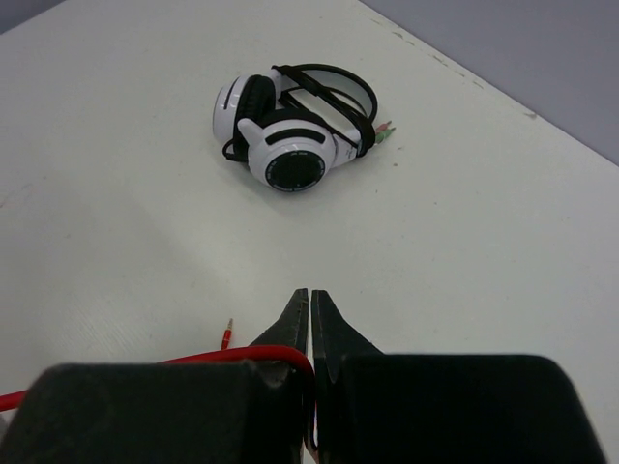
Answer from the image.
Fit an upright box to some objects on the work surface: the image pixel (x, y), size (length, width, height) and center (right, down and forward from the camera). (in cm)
white headphones: [257, 122], [20.2, 15.3, 10.0], [0.0, -13.6, 44.8] cm

